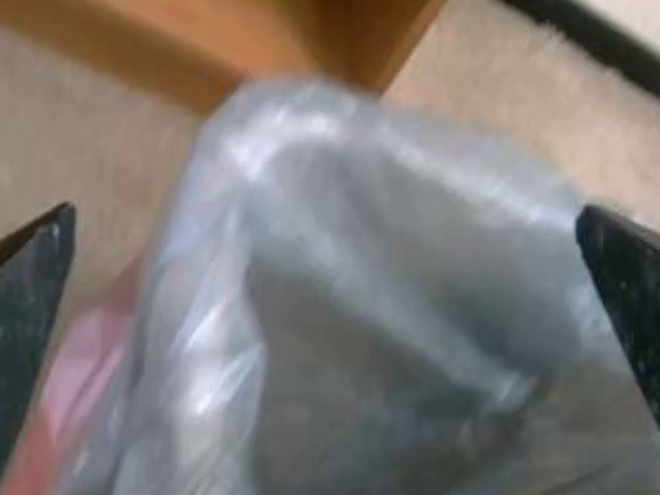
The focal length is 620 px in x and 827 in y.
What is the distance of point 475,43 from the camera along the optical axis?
820mm

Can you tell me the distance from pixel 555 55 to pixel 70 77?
705mm

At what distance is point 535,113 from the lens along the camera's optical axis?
32.69 inches

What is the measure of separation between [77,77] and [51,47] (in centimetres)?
2.6

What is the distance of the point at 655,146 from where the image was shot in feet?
3.153

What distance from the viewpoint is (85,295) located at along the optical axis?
406 millimetres

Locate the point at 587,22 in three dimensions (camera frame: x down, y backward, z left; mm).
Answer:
(-244, -916, -367)

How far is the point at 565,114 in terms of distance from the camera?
0.865 m

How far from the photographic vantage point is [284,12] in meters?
0.510

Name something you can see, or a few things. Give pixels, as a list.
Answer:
- crinkly bag (371, 351)

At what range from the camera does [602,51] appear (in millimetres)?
954

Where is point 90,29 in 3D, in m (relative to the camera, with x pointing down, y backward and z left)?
(-0.122, -0.439, 0.178)

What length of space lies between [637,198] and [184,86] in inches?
26.32

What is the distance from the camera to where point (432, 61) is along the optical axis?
29.82 inches
